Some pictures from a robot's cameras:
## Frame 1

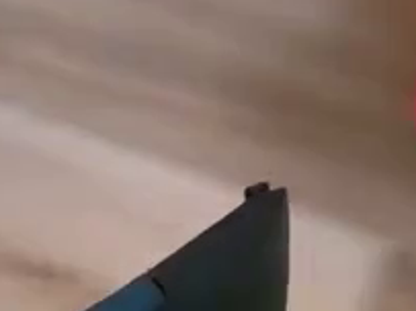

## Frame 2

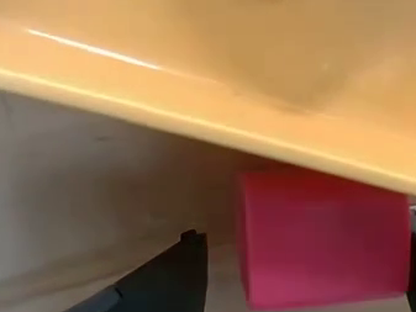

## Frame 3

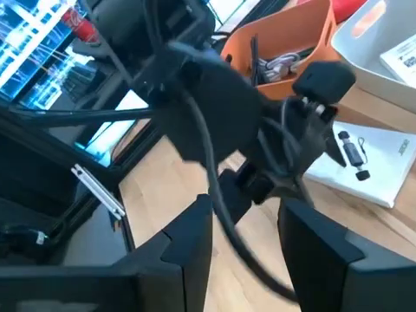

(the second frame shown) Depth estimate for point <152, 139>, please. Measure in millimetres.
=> Maybe 117mm.
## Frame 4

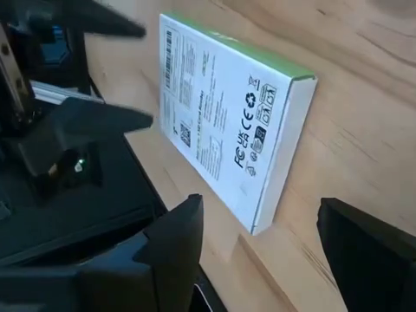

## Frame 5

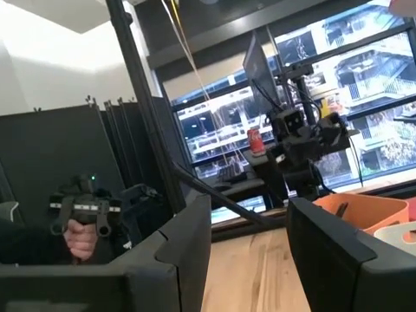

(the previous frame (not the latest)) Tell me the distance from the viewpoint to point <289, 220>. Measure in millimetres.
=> Estimated at 118mm.
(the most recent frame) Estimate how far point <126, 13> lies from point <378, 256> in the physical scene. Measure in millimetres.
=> Just about 859mm.
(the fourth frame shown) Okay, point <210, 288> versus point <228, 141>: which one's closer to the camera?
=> Point <228, 141> is nearer.
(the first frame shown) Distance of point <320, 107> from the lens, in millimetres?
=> About 190mm from the camera.
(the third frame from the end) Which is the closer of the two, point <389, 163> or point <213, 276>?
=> Closer: point <389, 163>
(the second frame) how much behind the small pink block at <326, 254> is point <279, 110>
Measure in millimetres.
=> Something like 28mm.
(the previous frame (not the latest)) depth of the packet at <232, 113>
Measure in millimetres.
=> 114mm, roughly.
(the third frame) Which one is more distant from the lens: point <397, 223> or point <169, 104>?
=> Farther: point <397, 223>
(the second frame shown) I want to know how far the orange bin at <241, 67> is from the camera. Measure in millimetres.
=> 117mm from the camera.
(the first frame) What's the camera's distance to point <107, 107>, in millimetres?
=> 205mm from the camera.
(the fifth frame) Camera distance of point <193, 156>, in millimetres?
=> Depth: 3697mm.
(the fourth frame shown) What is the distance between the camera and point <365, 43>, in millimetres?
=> I'd say 74mm.
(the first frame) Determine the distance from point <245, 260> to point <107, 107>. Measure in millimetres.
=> Close to 131mm.
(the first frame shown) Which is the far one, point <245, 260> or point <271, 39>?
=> Point <271, 39> is the farther one.
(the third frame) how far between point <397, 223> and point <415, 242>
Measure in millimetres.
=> ~24mm
